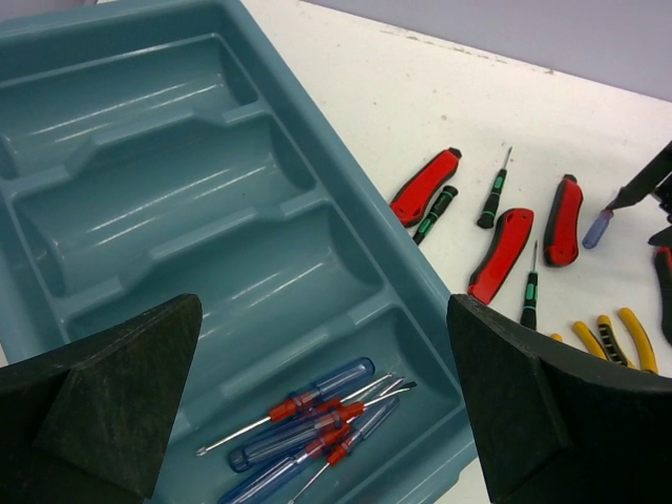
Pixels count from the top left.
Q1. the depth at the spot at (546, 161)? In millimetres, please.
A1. 561 mm, roughly.

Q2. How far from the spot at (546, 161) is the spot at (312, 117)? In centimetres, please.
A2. Best guess: 35.8 cm.

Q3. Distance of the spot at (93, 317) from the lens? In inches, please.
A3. That's 12.6 in.

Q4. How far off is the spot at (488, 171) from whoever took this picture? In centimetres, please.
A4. Somewhere near 53.0 cm.

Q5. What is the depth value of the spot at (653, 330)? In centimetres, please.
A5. It's roughly 48.3 cm from the lens.

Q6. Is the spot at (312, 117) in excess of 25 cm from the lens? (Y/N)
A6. Y

